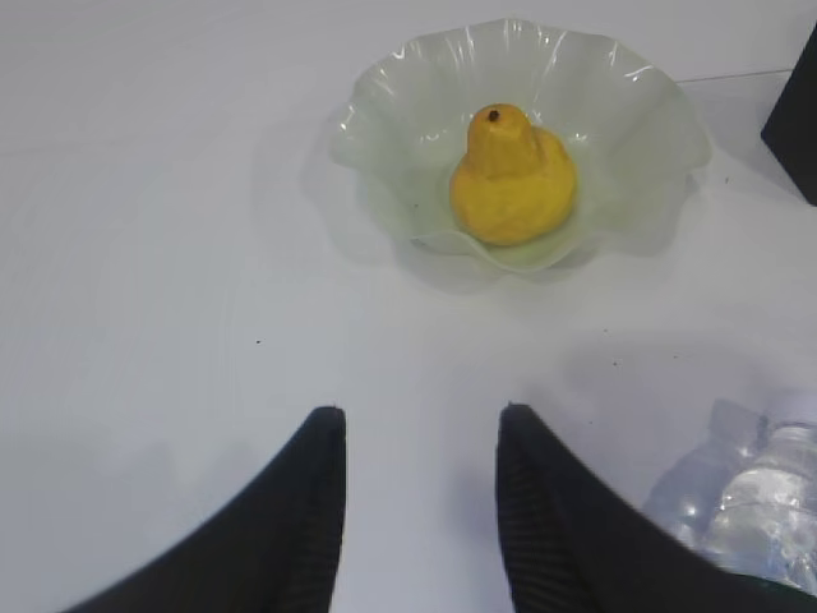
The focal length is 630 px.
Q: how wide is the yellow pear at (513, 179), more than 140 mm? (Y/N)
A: N
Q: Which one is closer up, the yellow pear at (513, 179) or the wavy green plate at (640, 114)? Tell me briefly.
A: The yellow pear is the nearer one.
